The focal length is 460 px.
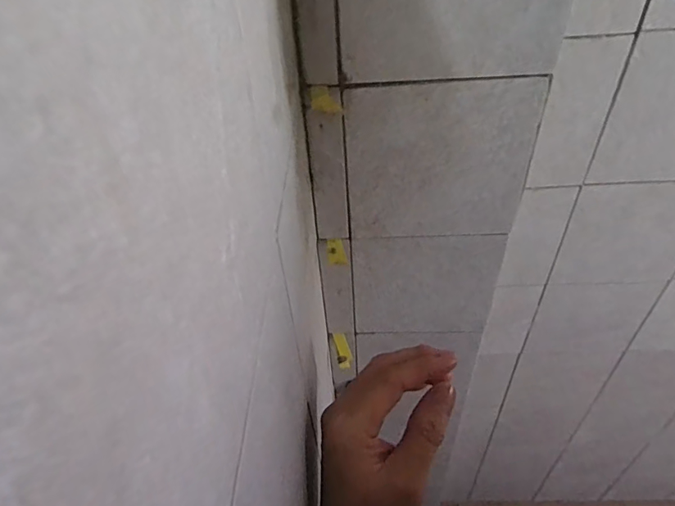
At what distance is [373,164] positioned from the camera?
38.6 cm

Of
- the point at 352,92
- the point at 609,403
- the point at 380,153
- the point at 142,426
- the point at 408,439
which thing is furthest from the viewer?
the point at 609,403

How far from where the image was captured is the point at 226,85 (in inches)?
5.33

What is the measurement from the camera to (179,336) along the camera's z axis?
3.77 inches

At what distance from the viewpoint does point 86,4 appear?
0.211ft

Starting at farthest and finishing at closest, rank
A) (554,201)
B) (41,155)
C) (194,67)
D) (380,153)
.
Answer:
(554,201) → (380,153) → (194,67) → (41,155)

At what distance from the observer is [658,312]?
637mm

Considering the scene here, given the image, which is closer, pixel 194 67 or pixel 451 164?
pixel 194 67

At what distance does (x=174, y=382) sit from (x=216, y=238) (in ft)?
0.139

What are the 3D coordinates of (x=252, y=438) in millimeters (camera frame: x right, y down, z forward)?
(-29, 63, 158)

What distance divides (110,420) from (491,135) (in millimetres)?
355

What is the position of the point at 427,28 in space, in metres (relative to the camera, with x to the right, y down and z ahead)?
(0.060, -0.151, 0.311)

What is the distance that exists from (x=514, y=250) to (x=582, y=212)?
0.266 feet

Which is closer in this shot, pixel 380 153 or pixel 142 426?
pixel 142 426

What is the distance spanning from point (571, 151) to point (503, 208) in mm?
112

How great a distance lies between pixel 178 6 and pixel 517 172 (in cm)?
34.3

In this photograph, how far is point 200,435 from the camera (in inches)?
4.24

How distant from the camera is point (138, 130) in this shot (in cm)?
8.0

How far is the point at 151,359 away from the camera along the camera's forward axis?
0.083 metres

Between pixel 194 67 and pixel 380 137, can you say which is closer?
pixel 194 67

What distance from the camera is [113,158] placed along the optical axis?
0.072 meters

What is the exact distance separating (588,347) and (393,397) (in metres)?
0.516

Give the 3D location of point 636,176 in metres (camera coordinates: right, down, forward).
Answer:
(0.308, -0.079, 0.476)
